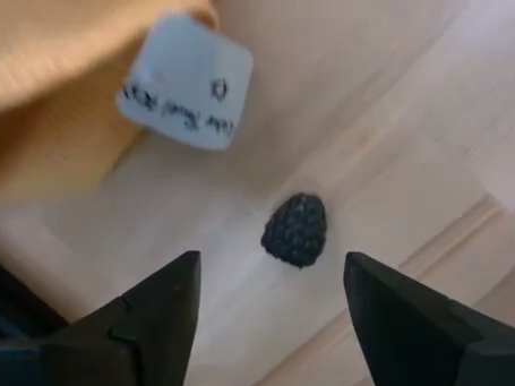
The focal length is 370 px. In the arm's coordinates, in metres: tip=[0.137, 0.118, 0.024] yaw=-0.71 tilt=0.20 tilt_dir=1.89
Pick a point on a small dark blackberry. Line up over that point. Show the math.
Small dark blackberry: pixel (293, 237)
Going straight down, the gripper lands at: (287, 244)
Gap right in the picture ≈ 0.002 m
Gap up in the picture ≈ 0.003 m
Picture right, in the arm's axes = (cos(yaw), sin(yaw)) = (cos(-0.71), sin(-0.71)) = (0.758, -0.652)
Picture up, in the arm's axes = (-sin(yaw), cos(yaw)) = (0.652, 0.758)
Move = gap right × picture right + gap up × picture up = 0.002 × (0.758, -0.652) + 0.003 × (0.652, 0.758) = (0.003, 0.001) m
Goal = tip + move = (0.137, 0.118) + (0.003, 0.001) = (0.140, 0.119) m
Length of the move = √(0.003² + 0.001²) = 0.003 m
Lined up before the move (within 0.02 m)? 0.003 < 0.02, so yes
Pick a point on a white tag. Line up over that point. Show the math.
White tag: pixel (182, 94)
Going straight down, the gripper lands at: (287, 244)
Gap right in the picture ≈ -0.031 m
Gap up in the picture ≈ 0.051 m
Picture right, in the arm's axes = (cos(yaw), sin(yaw)) = (cos(-0.71), sin(-0.71)) = (0.758, -0.652)
Picture up, in the arm's axes = (-sin(yaw), cos(yaw)) = (0.652, 0.758)
Move = gap right × picture right + gap up × picture up = -0.031 × (0.758, -0.652) + 0.051 × (0.652, 0.758) = (0.010, 0.059) m
Goal = tip + move = (0.137, 0.118) + (0.010, 0.059) = (0.147, 0.177) m
Length of the move = √(0.010² + 0.059²) = 0.060 m
Lined up before the move (within 0.02 m)? 0.060 ≥ 0.02, so no
